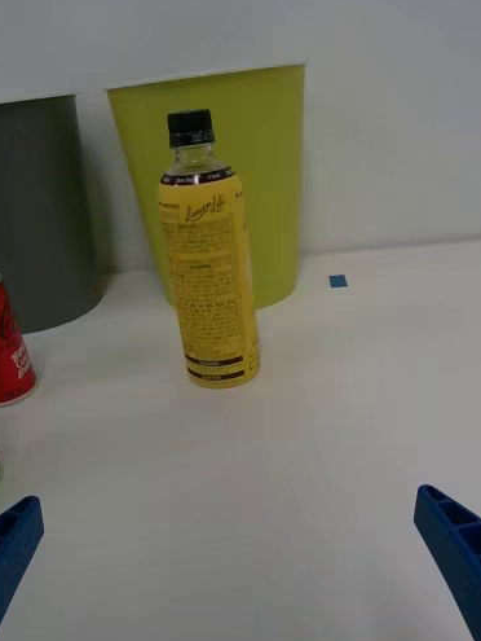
(1) Tell me the distance from the viewpoint to the light green bin near (251, 162). Measure in centimeters.
Solution: 47.6cm
(2) Could you estimate how far the taller yellow bottle near (206, 259) is from the camera? Measure in centimeters.
Solution: 36.4cm
(3) For the log: distance between the gray bin near (7, 210) and the taller yellow bottle near (206, 259)? Measure in centimeters.
Solution: 24.6cm
(4) Report the depth value at pixel (327, 367). Measure in centimeters.
Solution: 43.0cm
(5) distance camera pixel (387, 582)
Measure in centimeters.
Solution: 24.1cm
(6) If I drew a straight line from pixel (245, 321) to pixel (387, 582), how long would it be? Measure in centimeters.
Solution: 21.3cm
(7) Find the distance between pixel (291, 156) and the light green bin near (251, 162). Measure in centimeters.
Solution: 5.5cm
(8) Depth of pixel (203, 42) minus depth of the gray bin near (7, 210)? Measure in centimeters.
Solution: 9.3cm
